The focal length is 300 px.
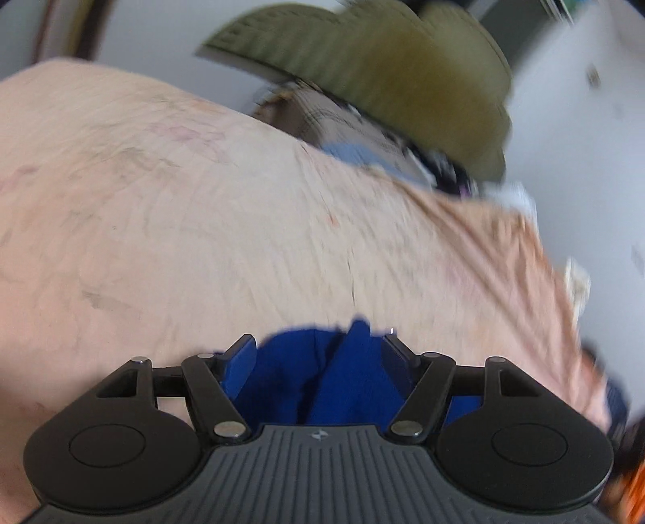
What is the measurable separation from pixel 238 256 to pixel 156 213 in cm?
7.7

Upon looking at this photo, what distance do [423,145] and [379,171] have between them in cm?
107.8

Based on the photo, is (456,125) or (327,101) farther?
(456,125)

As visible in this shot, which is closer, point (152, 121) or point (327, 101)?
point (152, 121)

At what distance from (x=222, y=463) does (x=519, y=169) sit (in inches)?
100.48

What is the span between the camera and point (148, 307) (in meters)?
0.166

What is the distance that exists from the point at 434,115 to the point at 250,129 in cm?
130.7

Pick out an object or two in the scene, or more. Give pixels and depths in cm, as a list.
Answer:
- small dark blue garment (323, 374): 20.1 cm
- pink bedsheet (201, 242): 22.5 cm
- olive padded headboard (382, 73): 110.6 cm

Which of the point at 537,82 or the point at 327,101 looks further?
the point at 537,82

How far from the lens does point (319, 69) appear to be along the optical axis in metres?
1.036

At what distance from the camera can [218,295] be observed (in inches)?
8.04

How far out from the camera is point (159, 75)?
2.869ft

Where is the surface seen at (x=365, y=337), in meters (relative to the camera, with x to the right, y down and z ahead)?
(0.040, 0.059, 0.250)

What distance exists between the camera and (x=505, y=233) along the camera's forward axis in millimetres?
674

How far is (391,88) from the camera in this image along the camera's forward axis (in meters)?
1.174

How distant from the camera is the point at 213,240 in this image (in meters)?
0.234

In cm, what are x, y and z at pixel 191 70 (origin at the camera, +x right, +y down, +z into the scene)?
(-49.1, -75.8, 90.6)

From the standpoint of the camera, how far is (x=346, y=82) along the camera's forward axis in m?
1.108
